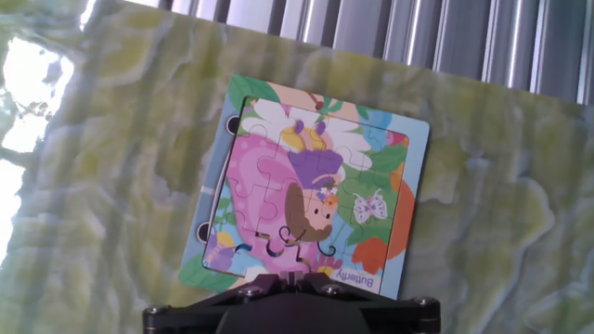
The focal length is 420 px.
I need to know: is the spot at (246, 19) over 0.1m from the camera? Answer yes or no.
Yes
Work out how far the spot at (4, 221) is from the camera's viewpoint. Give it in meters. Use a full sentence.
The distance from the camera to the spot at (4, 221) is 0.279m.
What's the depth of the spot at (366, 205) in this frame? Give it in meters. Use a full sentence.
The range from the camera to the spot at (366, 205) is 0.296m.
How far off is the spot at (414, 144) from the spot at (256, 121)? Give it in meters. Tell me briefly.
Straight-line distance, the spot at (256, 121) to the spot at (414, 144): 0.115m.
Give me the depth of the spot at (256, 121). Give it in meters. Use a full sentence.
The spot at (256, 121) sits 0.296m from the camera.
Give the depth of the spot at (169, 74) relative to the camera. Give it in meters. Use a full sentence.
Looking through the camera, the spot at (169, 74) is about 0.299m away.
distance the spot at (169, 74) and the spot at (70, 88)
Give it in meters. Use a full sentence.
The spot at (70, 88) lies at a distance from the spot at (169, 74) of about 0.068m.
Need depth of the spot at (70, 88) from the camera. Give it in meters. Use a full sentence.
The distance between the camera and the spot at (70, 88) comes out to 0.292m.
